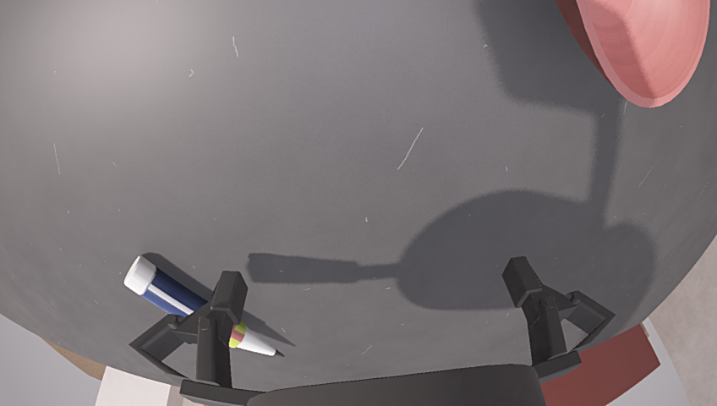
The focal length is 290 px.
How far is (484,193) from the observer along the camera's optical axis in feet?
0.342

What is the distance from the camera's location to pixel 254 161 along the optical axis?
8.9 centimetres

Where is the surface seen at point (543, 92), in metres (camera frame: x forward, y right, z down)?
(0.079, 0.063, -0.038)

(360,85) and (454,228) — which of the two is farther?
(454,228)

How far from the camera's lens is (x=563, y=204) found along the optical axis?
0.367 feet

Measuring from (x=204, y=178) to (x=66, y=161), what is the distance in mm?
73

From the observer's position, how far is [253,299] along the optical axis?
0.136 metres

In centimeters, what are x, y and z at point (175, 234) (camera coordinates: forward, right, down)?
(10.6, -7.8, 1.4)

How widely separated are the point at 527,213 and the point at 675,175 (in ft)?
0.469

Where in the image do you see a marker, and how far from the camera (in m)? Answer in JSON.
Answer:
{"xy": [185, 302], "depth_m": 0.118}

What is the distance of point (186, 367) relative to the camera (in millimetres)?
208

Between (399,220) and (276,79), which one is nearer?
(276,79)

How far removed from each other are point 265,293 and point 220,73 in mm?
103

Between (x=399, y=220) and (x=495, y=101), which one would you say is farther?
(x=399, y=220)

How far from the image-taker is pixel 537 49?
7.0 centimetres

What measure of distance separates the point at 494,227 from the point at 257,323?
0.138 meters

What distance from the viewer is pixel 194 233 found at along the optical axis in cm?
10.6

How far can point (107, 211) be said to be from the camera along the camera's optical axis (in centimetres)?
9.5
